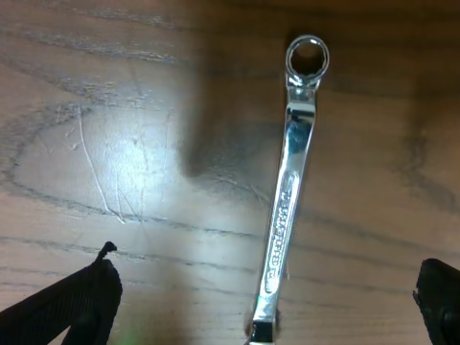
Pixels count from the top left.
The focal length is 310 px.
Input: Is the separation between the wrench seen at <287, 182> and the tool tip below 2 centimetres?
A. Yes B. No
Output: B. No
